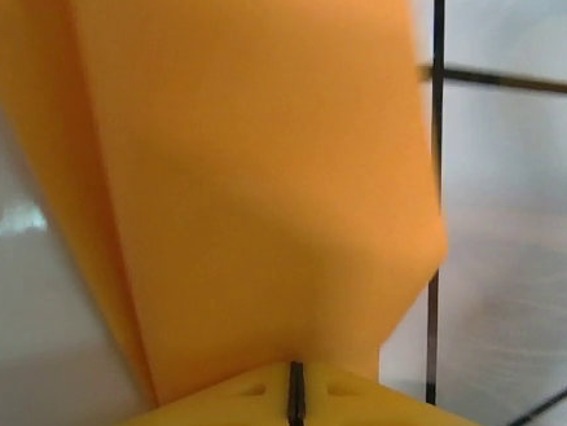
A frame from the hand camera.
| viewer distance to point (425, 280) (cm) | 12 |
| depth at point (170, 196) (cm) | 8 |
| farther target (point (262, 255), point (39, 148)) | point (262, 255) |
